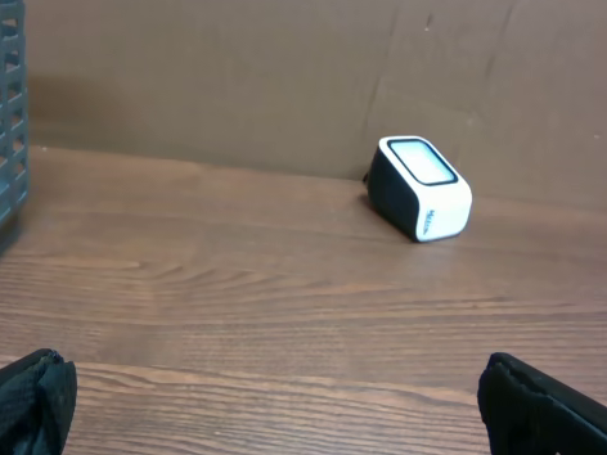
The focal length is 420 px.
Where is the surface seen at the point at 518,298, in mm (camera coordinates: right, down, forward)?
(219, 73, 446)

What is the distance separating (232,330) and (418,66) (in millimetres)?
437

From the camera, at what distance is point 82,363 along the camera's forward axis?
27.7 centimetres

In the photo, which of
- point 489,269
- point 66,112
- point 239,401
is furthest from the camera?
point 66,112

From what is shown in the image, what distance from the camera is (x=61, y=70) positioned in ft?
1.767

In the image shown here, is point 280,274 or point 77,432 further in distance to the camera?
point 280,274

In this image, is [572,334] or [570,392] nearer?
[570,392]

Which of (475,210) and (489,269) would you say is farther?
(475,210)

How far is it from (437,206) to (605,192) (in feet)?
1.213

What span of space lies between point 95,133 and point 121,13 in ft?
0.556

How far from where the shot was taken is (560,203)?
69.5cm

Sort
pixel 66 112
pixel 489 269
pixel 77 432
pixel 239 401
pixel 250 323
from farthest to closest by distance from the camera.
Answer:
pixel 66 112
pixel 489 269
pixel 250 323
pixel 239 401
pixel 77 432

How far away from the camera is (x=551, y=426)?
7.3 cm

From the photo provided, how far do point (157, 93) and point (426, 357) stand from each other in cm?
47.3

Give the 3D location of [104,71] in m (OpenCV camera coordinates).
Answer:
(-0.271, -0.213, 0.544)

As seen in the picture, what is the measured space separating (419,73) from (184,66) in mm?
317

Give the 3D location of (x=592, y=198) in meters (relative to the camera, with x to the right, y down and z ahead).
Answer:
(0.451, -0.045, 0.693)

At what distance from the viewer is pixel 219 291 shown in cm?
37.0

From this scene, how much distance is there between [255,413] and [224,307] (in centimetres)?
10.3

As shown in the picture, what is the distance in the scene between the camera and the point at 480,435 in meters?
0.295

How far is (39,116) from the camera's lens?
0.567 m

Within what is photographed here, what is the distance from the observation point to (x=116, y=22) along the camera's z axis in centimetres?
51.6

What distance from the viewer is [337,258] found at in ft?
1.473
